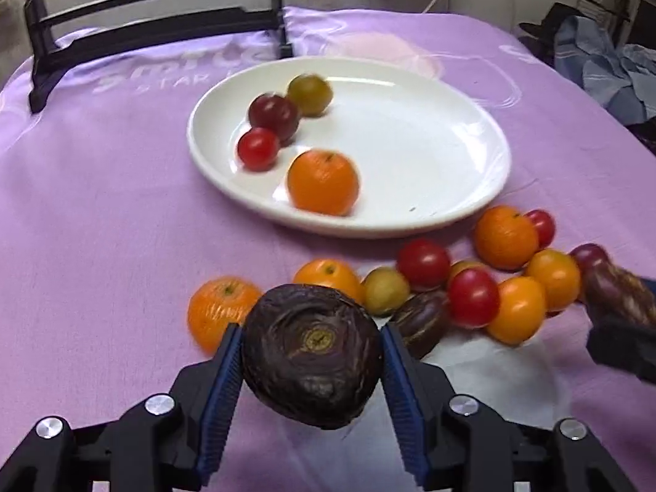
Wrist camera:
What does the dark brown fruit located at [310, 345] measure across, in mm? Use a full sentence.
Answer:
The dark brown fruit located at [310, 345] is roughly 43 millimetres across.
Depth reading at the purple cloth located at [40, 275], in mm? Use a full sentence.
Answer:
Relative to the camera, the purple cloth located at [40, 275] sits at a depth of 210 millimetres.
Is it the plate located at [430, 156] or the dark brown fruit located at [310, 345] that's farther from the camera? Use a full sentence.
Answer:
Seen from the camera, of the plate located at [430, 156] and the dark brown fruit located at [310, 345] the further one is the plate.
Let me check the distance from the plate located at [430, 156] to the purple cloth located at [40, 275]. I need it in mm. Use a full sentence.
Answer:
The direct distance between the plate located at [430, 156] and the purple cloth located at [40, 275] works out to 314 millimetres.
